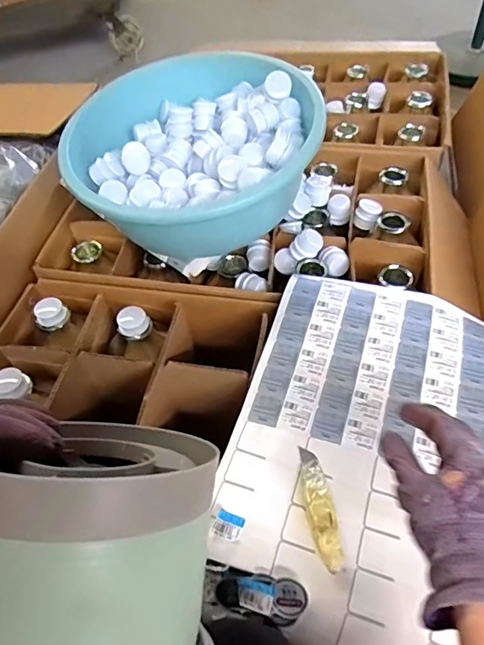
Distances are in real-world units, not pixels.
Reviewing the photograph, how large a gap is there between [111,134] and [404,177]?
1.571 feet

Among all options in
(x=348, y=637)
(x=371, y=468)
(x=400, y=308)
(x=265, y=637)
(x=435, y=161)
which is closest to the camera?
(x=265, y=637)

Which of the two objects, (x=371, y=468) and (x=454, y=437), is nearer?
(x=454, y=437)

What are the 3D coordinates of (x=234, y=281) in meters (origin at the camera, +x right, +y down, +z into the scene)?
(-0.011, -0.059, 0.705)

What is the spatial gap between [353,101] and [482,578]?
91.9 cm

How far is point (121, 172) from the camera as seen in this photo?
709 millimetres

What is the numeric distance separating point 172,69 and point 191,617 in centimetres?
75.7

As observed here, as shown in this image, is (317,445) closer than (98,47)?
Yes

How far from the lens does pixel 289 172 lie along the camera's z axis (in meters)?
0.607

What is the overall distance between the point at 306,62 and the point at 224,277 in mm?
657

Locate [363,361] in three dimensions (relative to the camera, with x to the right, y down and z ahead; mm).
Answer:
(145, 47, 580)

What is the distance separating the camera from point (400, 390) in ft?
1.821

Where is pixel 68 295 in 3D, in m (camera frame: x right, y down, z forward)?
(-0.260, -0.040, 0.728)

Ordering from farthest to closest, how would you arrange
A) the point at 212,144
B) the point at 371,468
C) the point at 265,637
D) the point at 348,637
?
1. the point at 212,144
2. the point at 371,468
3. the point at 348,637
4. the point at 265,637

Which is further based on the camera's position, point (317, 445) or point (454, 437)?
point (317, 445)

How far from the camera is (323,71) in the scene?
1080 mm

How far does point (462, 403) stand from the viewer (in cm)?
53.7

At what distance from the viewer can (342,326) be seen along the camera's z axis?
609 mm

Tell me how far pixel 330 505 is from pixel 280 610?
4.03 inches

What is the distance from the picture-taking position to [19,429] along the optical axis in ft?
0.762

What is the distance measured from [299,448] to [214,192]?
352 mm

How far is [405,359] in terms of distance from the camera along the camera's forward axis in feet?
1.886

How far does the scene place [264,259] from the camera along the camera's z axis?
0.736 metres
